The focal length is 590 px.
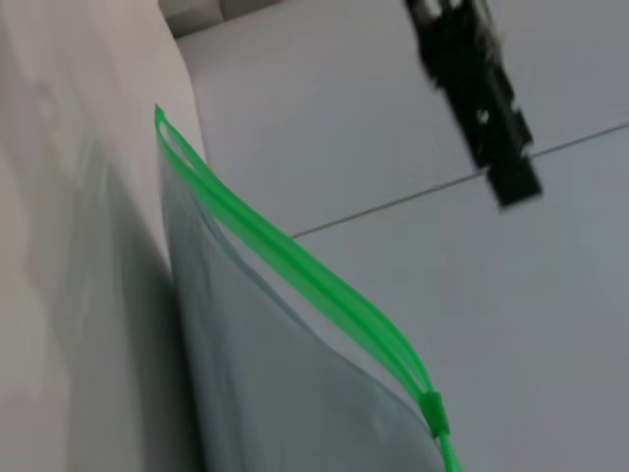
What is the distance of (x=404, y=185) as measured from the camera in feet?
2.008

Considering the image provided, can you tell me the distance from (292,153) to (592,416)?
407 mm

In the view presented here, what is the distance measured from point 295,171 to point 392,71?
7.23 inches

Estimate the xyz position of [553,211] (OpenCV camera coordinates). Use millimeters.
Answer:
(214, -23, 551)

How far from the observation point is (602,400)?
1.420 feet

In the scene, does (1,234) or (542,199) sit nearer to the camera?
(1,234)

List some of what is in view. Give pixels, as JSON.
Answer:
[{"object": "zipper", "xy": [296, 266]}, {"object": "small green slider", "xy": [432, 414]}]

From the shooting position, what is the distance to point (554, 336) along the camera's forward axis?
1.569 ft

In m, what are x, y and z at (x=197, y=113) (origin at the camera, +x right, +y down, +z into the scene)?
(-0.160, -0.160, 0.772)

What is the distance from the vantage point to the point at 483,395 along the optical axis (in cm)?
45.7

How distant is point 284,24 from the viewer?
84.1 cm

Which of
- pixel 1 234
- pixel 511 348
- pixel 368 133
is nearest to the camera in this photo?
pixel 1 234

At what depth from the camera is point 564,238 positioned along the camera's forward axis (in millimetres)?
532

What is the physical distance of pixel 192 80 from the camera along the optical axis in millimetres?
820

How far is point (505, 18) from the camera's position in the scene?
2.373 feet

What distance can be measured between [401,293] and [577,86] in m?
0.309

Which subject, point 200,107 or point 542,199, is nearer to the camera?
point 542,199

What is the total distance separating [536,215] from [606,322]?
0.120 metres
